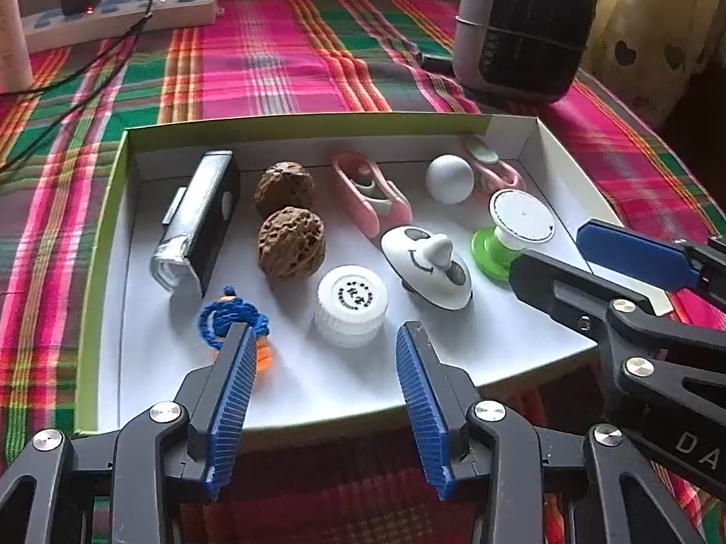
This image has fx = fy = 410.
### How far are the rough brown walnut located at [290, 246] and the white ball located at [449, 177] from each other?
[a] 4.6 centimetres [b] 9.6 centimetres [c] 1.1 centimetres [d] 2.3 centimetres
b

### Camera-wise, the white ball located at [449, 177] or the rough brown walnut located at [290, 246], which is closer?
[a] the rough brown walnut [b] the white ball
a

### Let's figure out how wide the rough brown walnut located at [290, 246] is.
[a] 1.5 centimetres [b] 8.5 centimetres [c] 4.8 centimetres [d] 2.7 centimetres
d

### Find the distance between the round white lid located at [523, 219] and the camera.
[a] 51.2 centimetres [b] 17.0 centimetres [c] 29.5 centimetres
b

